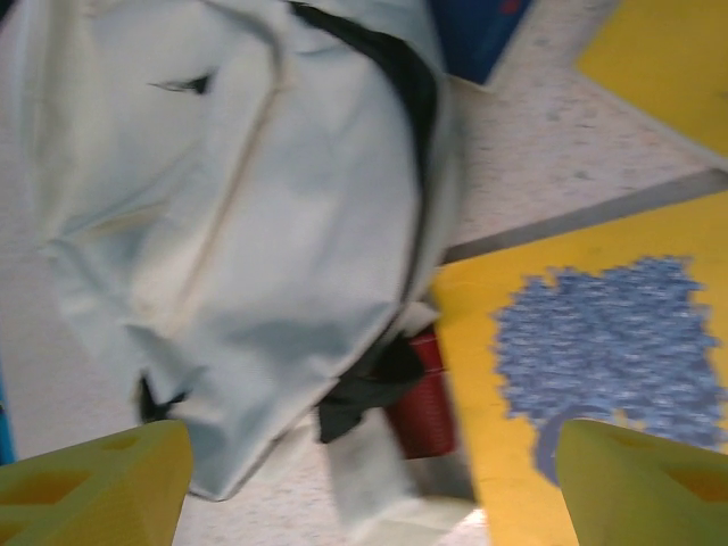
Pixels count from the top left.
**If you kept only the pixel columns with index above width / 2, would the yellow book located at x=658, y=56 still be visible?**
Yes

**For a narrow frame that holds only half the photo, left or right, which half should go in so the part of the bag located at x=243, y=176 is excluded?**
Right

